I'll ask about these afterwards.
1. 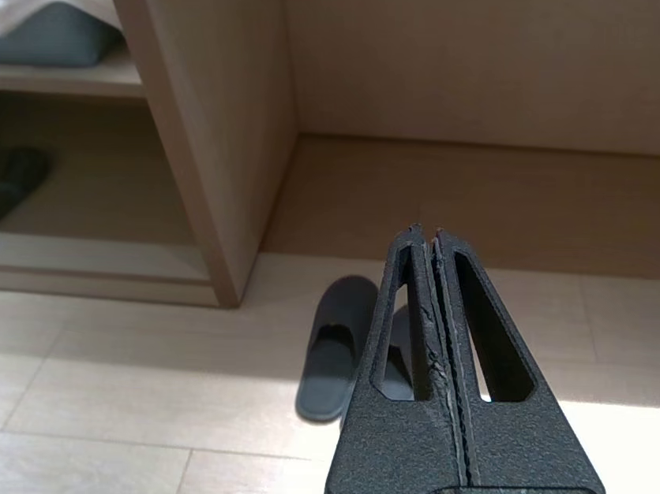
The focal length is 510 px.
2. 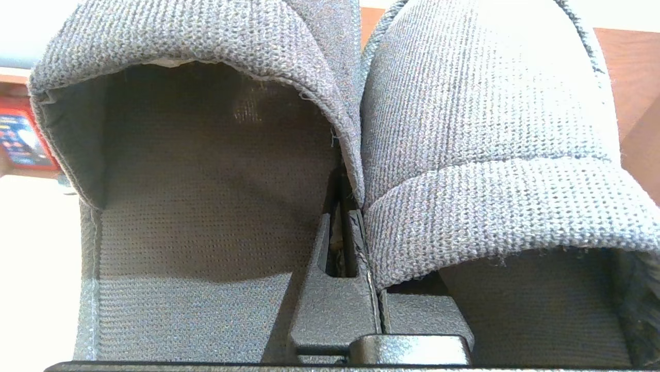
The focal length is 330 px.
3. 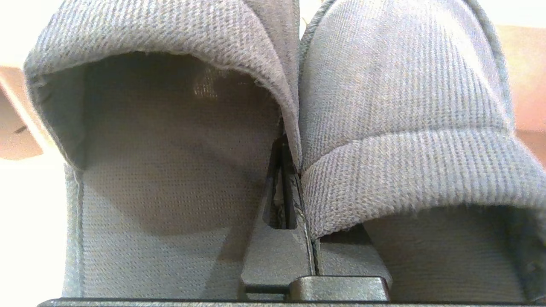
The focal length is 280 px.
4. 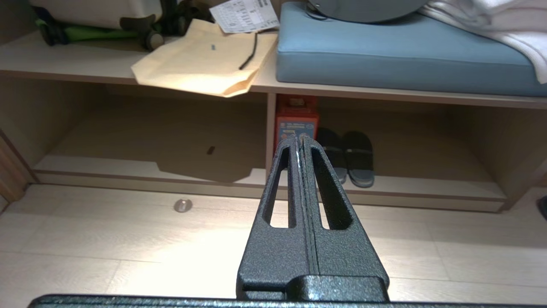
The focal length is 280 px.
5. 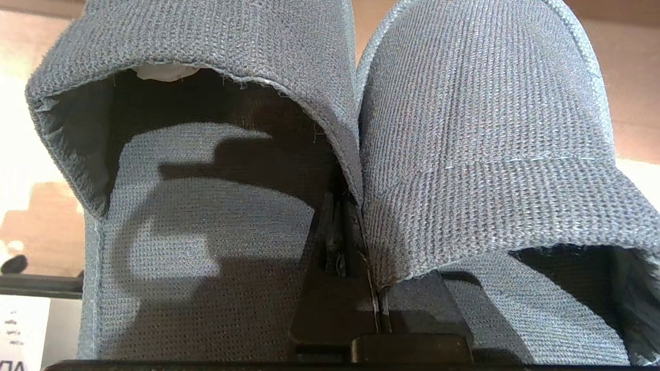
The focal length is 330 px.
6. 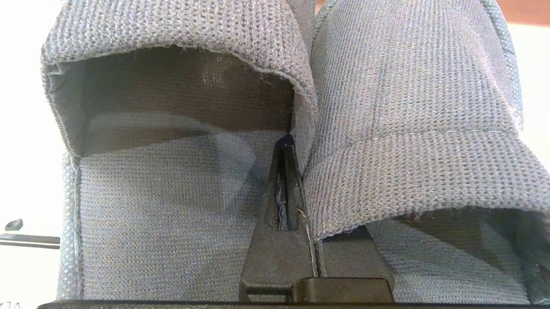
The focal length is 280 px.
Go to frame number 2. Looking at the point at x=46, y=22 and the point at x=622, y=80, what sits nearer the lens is the point at x=46, y=22.
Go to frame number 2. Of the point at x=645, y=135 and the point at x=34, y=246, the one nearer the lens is the point at x=34, y=246.
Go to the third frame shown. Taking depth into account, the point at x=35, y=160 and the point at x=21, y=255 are 30.8 cm apart.
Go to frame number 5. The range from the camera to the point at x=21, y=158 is 58.1 cm.
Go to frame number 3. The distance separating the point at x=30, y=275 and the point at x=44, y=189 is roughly 30.0 cm.
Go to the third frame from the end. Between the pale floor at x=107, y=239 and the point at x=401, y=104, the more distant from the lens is the point at x=401, y=104.
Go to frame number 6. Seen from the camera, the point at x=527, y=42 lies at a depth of 65.7 cm.
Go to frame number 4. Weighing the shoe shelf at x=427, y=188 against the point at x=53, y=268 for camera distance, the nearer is the point at x=53, y=268.
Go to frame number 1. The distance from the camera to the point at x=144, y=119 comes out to 118.2 cm.
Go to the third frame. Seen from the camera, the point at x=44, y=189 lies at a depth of 89.0 cm.
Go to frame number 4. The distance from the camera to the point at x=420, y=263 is 80.5 cm.
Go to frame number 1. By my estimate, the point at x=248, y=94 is 87.2 cm from the camera.
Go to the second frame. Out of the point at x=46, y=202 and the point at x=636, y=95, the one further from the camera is the point at x=636, y=95.
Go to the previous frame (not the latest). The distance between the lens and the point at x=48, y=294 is 33.3 cm.
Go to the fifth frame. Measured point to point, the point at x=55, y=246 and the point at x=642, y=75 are 109.2 cm apart.
